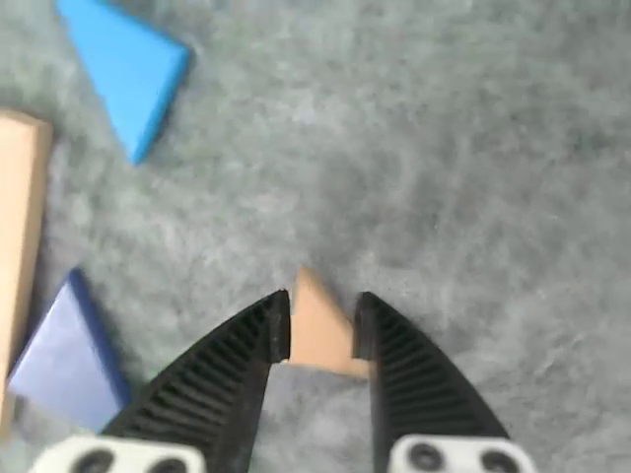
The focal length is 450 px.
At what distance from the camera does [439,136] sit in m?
0.127

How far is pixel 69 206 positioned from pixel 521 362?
0.500 ft

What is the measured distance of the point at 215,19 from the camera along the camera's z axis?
11.7 centimetres

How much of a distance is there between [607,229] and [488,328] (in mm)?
46

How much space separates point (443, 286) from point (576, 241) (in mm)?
41

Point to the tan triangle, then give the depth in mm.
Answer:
[317,334], 146 mm

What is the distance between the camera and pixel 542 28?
0.117 m

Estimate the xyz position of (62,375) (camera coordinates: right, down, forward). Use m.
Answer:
(-0.081, 0.047, 0.147)

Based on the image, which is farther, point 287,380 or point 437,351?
point 287,380

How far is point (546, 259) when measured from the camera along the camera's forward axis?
0.452 ft

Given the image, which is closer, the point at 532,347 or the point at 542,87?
the point at 542,87

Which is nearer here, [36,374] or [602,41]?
[602,41]

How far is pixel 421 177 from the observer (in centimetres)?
13.0

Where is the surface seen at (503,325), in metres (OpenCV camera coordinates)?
(0.063, 0.031, 0.146)

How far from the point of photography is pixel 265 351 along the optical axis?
0.109 m

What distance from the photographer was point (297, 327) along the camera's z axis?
0.145 meters

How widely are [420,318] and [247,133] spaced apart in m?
0.080

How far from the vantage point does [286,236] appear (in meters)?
0.138
